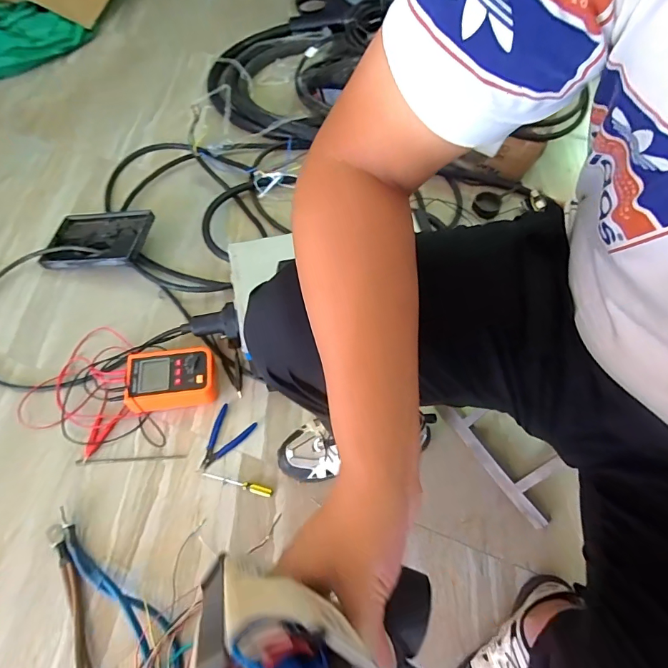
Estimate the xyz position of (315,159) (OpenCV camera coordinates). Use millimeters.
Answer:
(-13, -122, 293)

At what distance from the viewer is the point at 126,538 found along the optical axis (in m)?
0.727

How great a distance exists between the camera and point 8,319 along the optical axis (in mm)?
952

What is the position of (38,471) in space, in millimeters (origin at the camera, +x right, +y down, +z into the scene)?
(-548, 255, 778)

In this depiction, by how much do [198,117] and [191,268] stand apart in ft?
1.690

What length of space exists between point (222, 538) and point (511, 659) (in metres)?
0.468

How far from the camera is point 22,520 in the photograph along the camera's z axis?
2.431 ft

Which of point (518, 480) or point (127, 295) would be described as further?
point (127, 295)

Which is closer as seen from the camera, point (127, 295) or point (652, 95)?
point (652, 95)

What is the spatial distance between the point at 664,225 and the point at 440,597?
2.232ft

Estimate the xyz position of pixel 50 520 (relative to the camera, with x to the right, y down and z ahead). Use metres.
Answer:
(-0.501, 0.329, 0.742)

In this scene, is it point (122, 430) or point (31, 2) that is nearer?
point (122, 430)

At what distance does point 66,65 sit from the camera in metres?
1.480

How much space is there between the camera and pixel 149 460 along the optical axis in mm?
792

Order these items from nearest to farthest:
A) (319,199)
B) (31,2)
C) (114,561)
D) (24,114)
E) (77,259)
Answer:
(319,199)
(114,561)
(77,259)
(24,114)
(31,2)

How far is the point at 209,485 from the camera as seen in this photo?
768 mm

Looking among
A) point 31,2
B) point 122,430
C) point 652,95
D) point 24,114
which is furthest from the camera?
point 31,2

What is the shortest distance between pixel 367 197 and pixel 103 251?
94.2cm

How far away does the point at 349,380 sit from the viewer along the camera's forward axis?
0.920ft

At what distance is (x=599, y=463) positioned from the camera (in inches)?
16.12

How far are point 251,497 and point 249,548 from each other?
8.3cm

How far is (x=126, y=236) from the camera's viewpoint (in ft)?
3.334

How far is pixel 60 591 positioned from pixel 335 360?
28.76 inches
